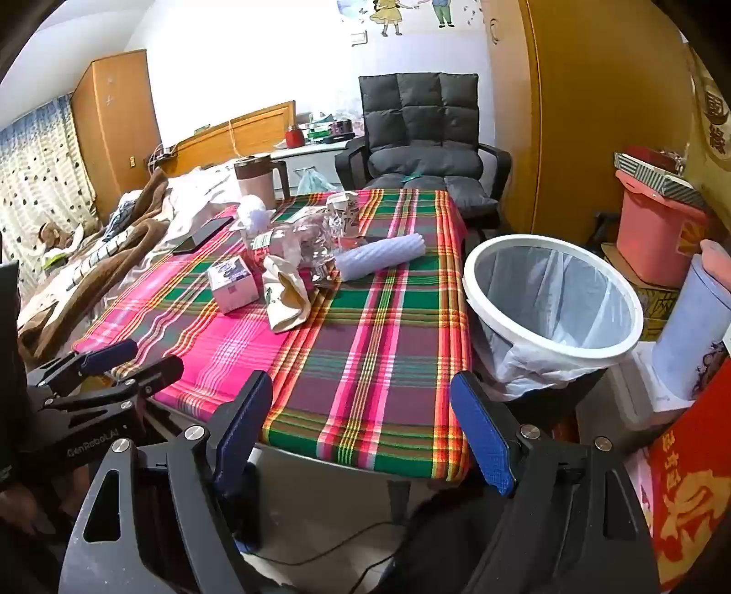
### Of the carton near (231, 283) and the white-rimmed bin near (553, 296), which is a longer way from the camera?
the white-rimmed bin

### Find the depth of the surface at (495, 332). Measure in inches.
10.1in

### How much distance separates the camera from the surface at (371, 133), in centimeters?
89.9cm

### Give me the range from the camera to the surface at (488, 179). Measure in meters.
0.865m

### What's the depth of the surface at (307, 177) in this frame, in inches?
41.0in

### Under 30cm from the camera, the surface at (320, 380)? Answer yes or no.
yes

